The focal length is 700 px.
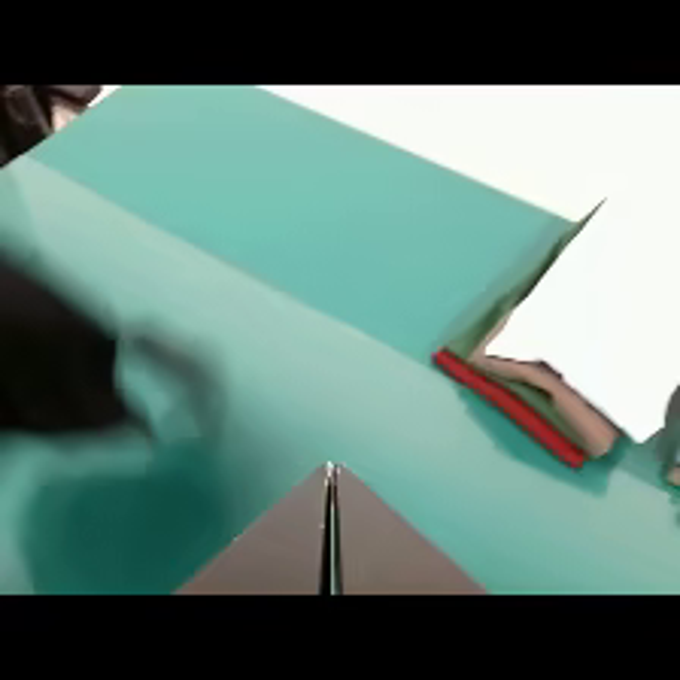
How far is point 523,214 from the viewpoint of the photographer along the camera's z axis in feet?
2.859

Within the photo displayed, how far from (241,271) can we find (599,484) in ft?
1.456

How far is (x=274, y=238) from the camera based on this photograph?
844 millimetres

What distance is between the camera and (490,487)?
66.1cm

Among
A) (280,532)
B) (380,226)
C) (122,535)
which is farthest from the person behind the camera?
(380,226)

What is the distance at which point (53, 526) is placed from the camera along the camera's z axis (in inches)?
24.78

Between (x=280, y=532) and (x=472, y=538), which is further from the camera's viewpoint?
(x=472, y=538)

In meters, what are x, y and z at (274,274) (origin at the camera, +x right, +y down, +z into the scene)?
(-0.024, -0.120, 0.810)

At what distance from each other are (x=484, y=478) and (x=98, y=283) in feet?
1.555

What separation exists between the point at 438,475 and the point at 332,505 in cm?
53.9

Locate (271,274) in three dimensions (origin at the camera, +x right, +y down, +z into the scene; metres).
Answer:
(-0.027, -0.120, 0.810)

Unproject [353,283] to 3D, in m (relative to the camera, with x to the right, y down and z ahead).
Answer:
(0.068, -0.109, 0.804)

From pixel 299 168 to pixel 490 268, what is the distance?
11.26 inches

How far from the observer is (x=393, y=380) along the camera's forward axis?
72.7cm

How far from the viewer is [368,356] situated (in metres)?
0.745

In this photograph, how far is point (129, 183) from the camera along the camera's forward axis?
2.945ft

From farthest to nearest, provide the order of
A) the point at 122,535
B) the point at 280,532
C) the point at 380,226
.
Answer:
the point at 380,226 → the point at 122,535 → the point at 280,532

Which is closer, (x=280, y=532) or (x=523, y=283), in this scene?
(x=280, y=532)

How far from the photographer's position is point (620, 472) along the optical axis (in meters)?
0.673

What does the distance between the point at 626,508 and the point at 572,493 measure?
0.161ft

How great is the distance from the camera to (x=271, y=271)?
81.2 cm

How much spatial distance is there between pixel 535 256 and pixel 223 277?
0.372 meters
